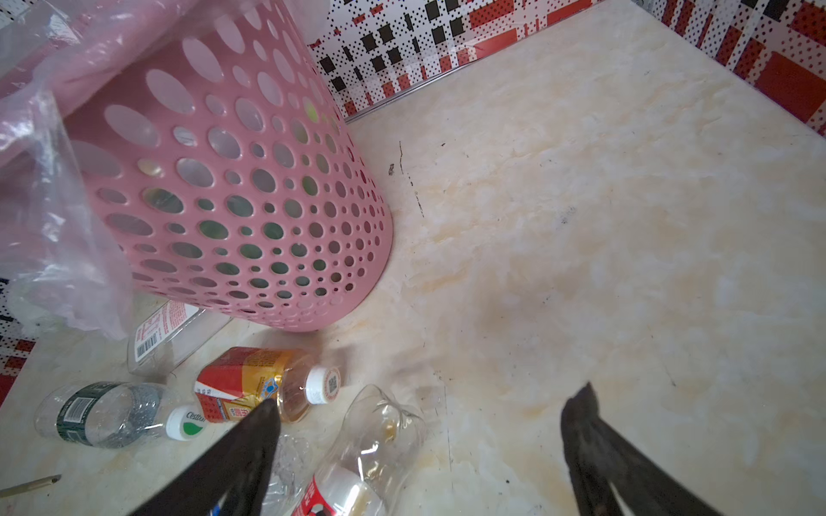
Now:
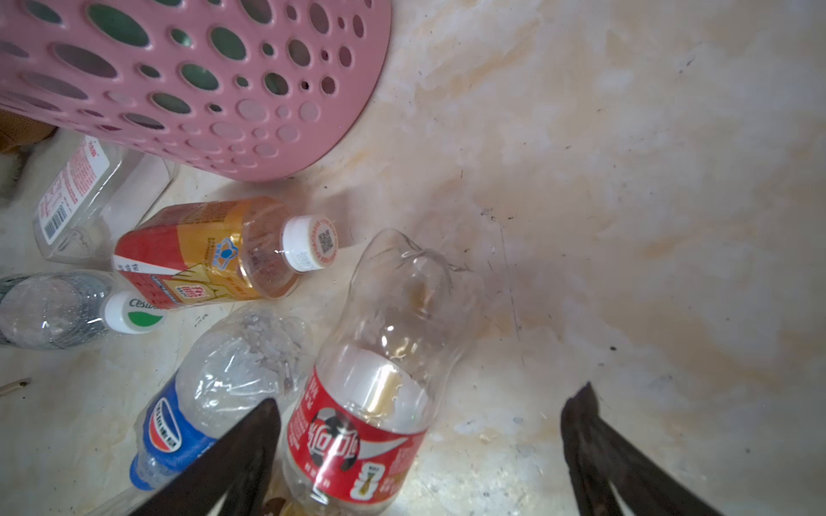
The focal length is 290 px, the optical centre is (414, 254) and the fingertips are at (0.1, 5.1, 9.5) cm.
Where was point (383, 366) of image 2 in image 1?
[358, 483]
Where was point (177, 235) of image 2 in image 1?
[241, 372]
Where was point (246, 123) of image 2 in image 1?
[299, 309]
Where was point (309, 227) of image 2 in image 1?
[324, 375]
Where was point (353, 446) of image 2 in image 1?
out of view
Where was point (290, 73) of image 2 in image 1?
[329, 286]
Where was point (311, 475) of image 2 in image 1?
out of view
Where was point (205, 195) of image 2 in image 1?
[253, 333]
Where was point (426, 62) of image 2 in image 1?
[409, 269]
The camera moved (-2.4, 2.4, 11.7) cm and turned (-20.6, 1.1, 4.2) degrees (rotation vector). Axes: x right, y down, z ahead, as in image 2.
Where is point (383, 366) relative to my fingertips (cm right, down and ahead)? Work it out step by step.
In image 1: (358, 483)
Lens distortion: small, but non-square pixels can throw off triangulation
Estimated depth ≈ 12.5 cm
Right of the camera ≈ -1.4 cm
Down from the camera ≈ 4.5 cm
Offset = (right, down, depth) - fingertips = (-1.4, 4.5, 12.5) - (0.1, 5.1, 9.5) = (-1.5, -0.6, 3.0) cm
Between the fingers? no
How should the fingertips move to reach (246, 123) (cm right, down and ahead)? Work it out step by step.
In image 1: (299, 309)
Lens distortion: small, but non-square pixels can throw off triangulation
Estimated depth ≈ 15.5 cm
Right of the camera ≈ -9.1 cm
Down from the camera ≈ -6.6 cm
Offset = (right, down, depth) - fingertips = (-9.1, -6.6, 15.5) - (0.1, 5.1, 9.5) = (-9.2, -11.7, 6.0) cm
Between the fingers? no
